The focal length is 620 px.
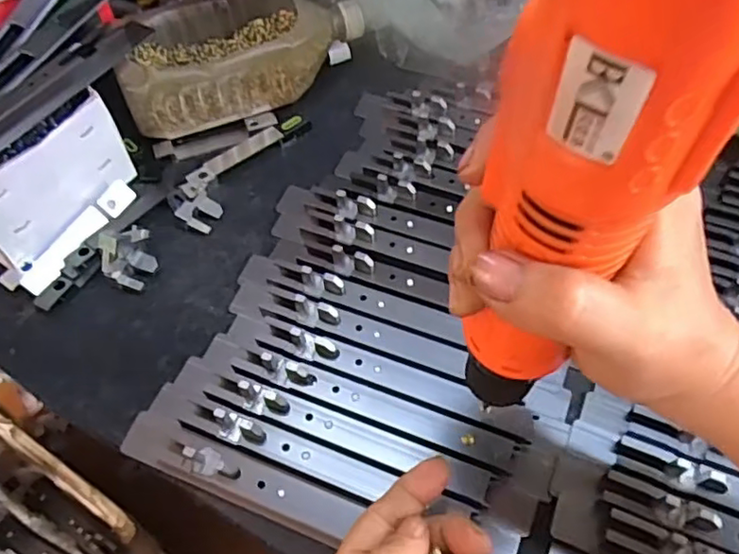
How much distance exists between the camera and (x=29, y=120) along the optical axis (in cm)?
41.5

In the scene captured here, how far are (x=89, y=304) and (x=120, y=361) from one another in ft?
0.169

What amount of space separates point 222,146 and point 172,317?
6.51 inches

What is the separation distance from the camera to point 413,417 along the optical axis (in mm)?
348

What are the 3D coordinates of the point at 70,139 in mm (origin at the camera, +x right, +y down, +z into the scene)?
(-204, -94, 425)

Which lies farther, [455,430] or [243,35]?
[243,35]

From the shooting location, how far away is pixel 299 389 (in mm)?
356

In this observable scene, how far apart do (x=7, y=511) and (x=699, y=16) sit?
2.556 ft

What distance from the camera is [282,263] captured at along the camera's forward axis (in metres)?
0.425

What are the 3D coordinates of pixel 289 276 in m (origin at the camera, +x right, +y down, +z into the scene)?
(-0.053, 0.000, 0.414)

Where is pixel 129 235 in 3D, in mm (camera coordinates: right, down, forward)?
(-160, -27, 416)

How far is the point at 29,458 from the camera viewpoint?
26.83 inches

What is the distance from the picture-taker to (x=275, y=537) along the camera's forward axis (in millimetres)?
320

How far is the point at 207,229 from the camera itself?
1.478ft

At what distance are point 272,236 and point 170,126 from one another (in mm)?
129

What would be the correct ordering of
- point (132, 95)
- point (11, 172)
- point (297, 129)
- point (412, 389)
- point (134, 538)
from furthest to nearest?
point (134, 538), point (297, 129), point (132, 95), point (11, 172), point (412, 389)

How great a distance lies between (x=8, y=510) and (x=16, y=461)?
5.9 cm

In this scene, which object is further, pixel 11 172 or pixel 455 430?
pixel 11 172

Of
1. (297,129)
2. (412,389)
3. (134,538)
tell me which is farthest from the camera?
(134,538)

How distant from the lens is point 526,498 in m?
0.329

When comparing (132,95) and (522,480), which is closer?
(522,480)

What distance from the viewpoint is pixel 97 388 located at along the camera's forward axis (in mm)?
380

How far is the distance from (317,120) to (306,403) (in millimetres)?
257
